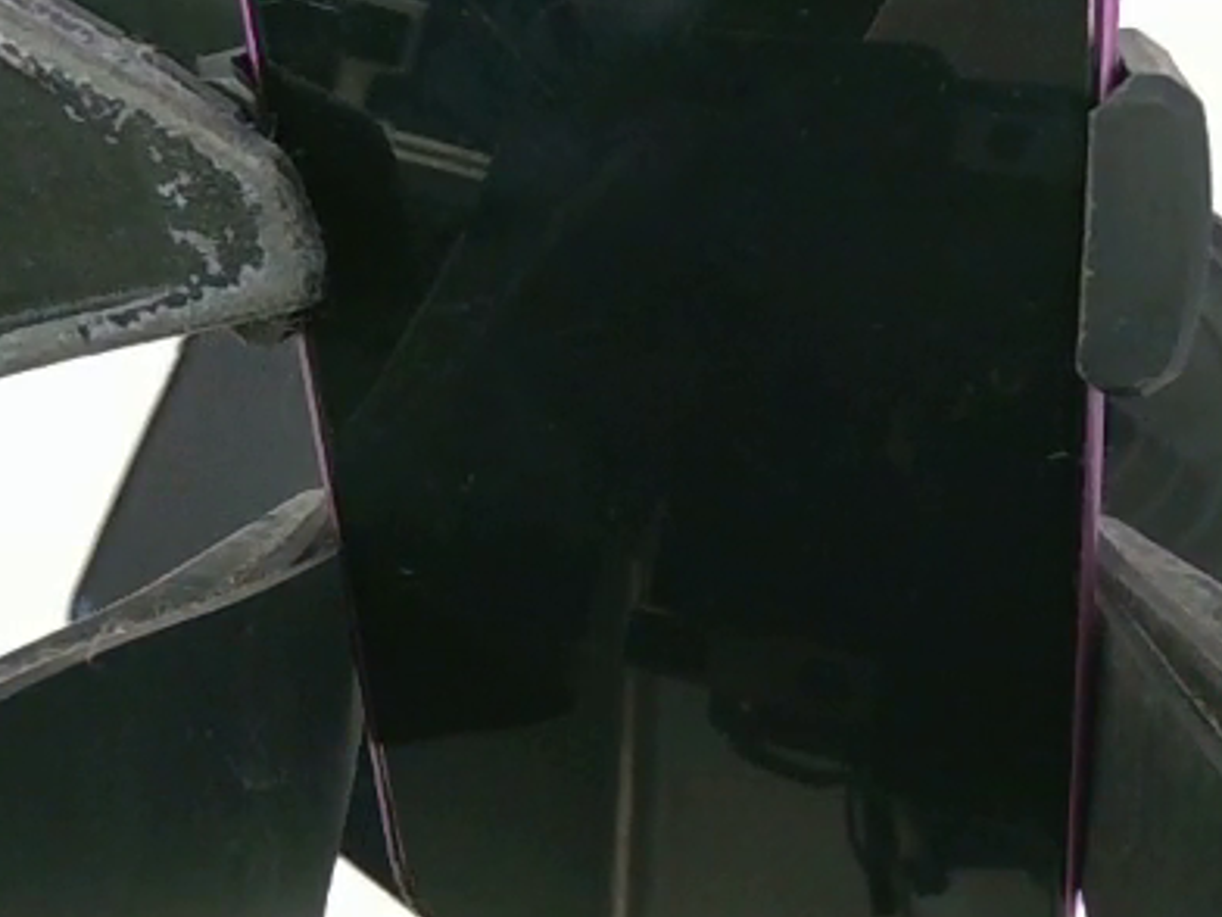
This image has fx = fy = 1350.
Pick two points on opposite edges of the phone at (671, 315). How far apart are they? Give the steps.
True size ≈ 6.4 cm
Edges: (316, 315), (1077, 315)
Size in the image = 1077 - 316 = 761 px
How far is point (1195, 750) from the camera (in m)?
0.102
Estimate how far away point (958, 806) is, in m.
0.124
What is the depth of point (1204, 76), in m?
0.310
